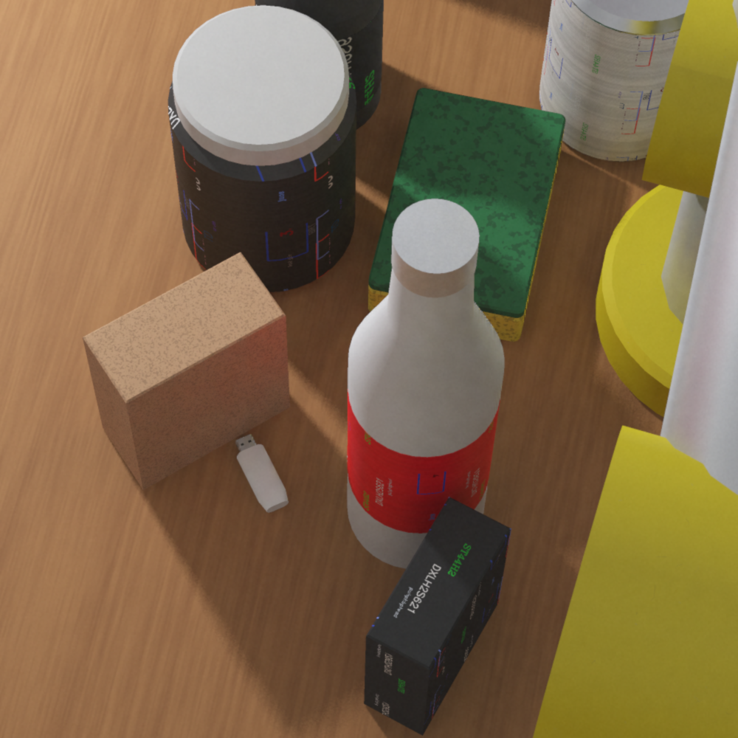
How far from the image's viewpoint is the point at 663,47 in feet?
3.13

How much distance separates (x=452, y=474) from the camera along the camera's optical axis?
2.819ft

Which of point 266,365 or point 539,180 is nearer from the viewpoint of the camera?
point 266,365

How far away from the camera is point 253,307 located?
0.90m

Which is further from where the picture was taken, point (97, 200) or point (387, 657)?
point (97, 200)

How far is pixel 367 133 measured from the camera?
1045 millimetres

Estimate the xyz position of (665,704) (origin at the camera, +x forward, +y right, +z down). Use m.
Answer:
(0.587, 0.080, 0.091)

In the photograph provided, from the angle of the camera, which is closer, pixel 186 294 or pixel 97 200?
pixel 186 294

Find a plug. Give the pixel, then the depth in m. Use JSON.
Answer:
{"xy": [261, 474], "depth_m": 0.954}

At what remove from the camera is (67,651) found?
923 mm

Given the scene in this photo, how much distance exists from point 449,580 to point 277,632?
109mm

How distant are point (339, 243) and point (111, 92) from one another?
14.9 cm

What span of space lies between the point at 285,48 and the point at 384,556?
0.727 feet

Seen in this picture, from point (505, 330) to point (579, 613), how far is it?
407 mm

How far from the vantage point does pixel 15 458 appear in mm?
964

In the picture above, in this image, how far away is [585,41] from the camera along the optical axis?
3.163 feet

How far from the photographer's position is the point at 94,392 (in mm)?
939

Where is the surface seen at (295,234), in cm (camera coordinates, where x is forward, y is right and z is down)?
(95.6, -3.2, -5.9)
